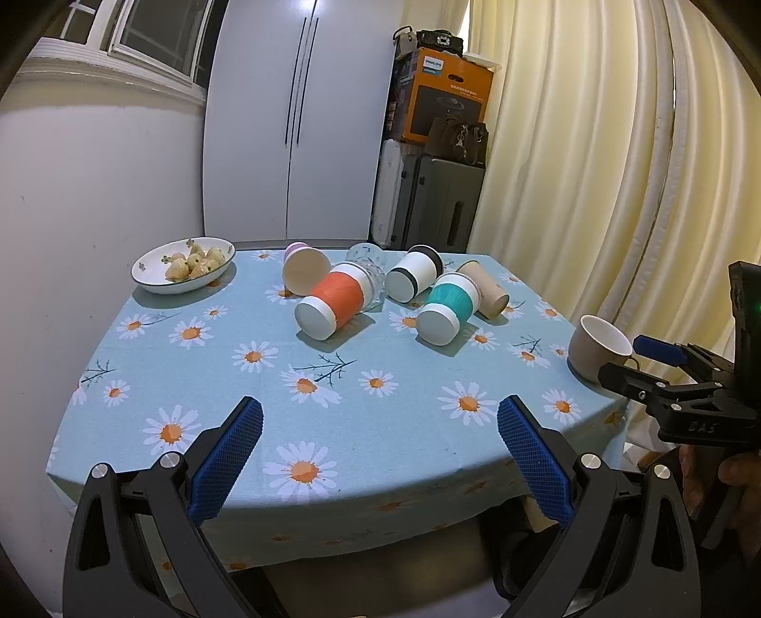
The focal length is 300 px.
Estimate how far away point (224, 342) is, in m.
0.32
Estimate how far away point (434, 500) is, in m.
0.26
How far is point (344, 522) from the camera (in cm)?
22.9
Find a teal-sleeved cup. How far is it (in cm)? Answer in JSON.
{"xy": [447, 309], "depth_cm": 35.8}
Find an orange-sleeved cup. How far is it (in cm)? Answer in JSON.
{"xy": [333, 304], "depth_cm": 33.7}
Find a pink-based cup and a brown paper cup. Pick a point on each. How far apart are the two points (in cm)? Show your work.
Pink-based cup: at (305, 269), depth: about 41.9 cm
Brown paper cup: at (485, 290), depth: about 44.1 cm
Difference in the image plane: about 27.7 cm
Depth difference = 44.1 - 41.9 = 2.2 cm
Total distance = sqrt(difference in the image plane^2 + depth difference^2) = sqrt(27.7^2 + 2.2^2) = 27.8 cm
